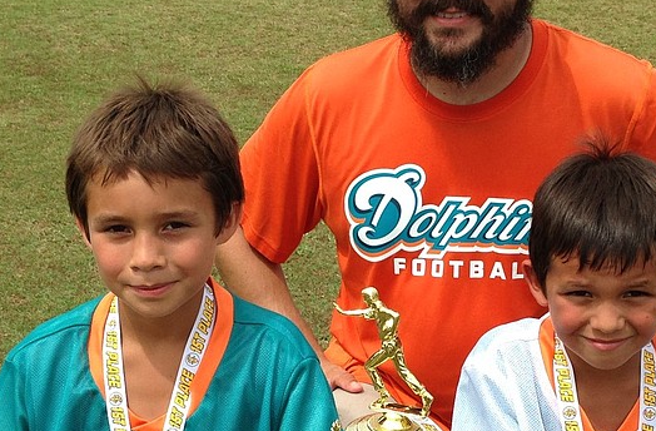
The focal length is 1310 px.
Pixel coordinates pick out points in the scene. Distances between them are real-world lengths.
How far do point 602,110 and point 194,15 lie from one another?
695 centimetres

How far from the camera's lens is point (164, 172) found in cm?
235

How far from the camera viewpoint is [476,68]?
9.87ft

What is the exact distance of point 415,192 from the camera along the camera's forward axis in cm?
308

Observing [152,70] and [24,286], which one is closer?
[24,286]

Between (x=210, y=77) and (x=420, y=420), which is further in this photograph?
(x=210, y=77)

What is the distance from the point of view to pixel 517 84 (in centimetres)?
310

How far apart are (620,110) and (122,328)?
1.31 meters

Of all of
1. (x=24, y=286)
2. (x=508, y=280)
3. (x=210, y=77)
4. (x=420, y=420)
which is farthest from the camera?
(x=210, y=77)

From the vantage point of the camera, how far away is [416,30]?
10.0ft

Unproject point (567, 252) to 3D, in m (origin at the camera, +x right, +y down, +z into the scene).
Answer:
(0.44, 0.07, 2.38)

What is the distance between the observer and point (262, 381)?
7.98 ft

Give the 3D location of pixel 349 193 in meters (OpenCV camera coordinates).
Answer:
(0.05, -0.05, 3.13)

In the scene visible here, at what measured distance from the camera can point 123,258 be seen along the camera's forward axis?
2333 millimetres

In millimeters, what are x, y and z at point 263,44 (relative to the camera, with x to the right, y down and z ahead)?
(-432, -1149, 8946)

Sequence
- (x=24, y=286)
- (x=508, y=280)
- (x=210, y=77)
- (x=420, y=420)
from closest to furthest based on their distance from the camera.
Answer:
(x=420, y=420), (x=508, y=280), (x=24, y=286), (x=210, y=77)

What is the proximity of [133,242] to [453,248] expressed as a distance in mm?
950

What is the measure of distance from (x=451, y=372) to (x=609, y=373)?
0.65 meters

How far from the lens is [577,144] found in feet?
9.96

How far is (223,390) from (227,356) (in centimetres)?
7

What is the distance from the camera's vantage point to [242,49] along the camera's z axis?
882 cm

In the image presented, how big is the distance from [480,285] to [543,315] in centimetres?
17

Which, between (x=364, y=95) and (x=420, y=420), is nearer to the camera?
(x=420, y=420)
